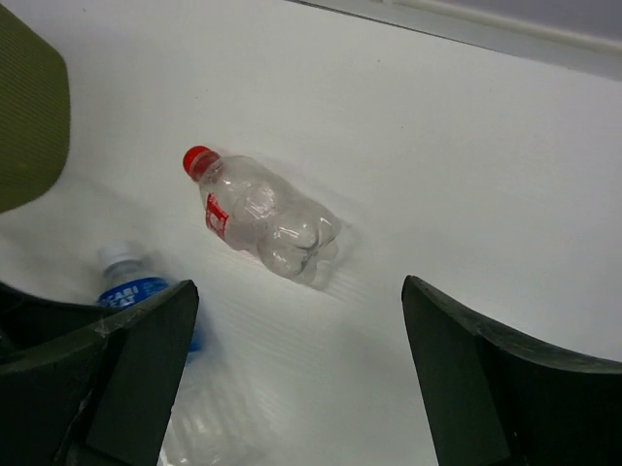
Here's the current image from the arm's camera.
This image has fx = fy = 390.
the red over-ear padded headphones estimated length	can't see any red over-ear padded headphones
the red-label bottle actual length	15.4 cm
